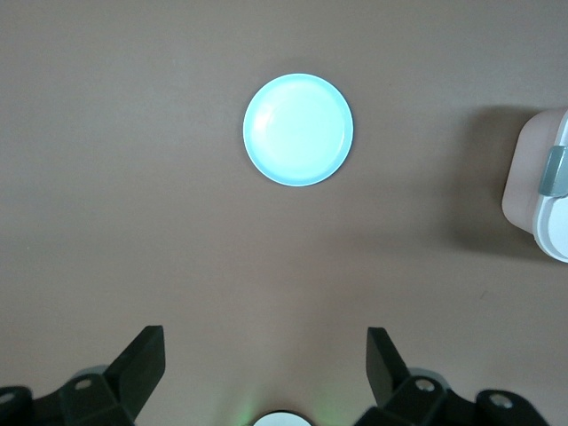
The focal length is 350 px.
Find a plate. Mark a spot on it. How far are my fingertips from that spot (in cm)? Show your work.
Where the fingertips would meet: pixel (265, 346), depth ≈ 16.4 cm
Plate: pixel (298, 120), depth ≈ 58.4 cm
Ahead = object depth - fingertip depth = 58.4 - 16.4 = 42.0 cm
Right of the fingertips ≈ 3.0 cm
Down from the fingertips ≈ -22.6 cm
Distance = √(ahead² + right² + down²) = √(42.0² + 3.0² + (-22.6)²) = 47.8 cm
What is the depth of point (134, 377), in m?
0.123
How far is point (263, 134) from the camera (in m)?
0.591
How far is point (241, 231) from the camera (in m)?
0.638
